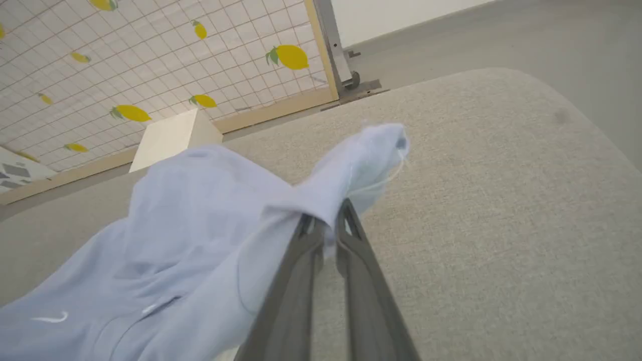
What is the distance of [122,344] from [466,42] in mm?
1150

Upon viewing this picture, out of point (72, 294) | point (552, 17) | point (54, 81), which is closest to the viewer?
point (72, 294)

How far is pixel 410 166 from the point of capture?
26.5 centimetres

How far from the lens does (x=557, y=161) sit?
234 millimetres

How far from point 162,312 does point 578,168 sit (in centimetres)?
41.3

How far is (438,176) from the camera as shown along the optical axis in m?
0.251

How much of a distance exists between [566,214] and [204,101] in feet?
3.062

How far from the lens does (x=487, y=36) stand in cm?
85.7

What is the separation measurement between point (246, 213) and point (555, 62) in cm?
100.5

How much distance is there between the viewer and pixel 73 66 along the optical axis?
0.687 meters

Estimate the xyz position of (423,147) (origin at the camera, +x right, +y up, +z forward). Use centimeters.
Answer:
(11.5, 3.5, 27.7)

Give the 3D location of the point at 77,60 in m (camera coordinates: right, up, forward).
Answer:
(-0.700, 0.339, 0.675)

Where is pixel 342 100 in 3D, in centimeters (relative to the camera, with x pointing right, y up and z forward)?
(7.7, 27.9, 88.2)

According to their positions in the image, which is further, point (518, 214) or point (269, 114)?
point (269, 114)

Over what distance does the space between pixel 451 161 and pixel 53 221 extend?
609mm

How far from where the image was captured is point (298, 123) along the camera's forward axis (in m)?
0.363

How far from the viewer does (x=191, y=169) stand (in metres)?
0.288

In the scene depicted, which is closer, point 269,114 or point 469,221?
point 469,221

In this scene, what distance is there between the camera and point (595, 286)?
176mm

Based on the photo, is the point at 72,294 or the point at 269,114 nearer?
the point at 72,294

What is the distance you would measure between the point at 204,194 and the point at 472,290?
26.7 cm

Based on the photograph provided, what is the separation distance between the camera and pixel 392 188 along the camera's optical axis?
0.835 ft

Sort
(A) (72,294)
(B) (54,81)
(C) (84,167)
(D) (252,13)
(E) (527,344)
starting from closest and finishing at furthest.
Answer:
(E) (527,344) → (A) (72,294) → (D) (252,13) → (B) (54,81) → (C) (84,167)
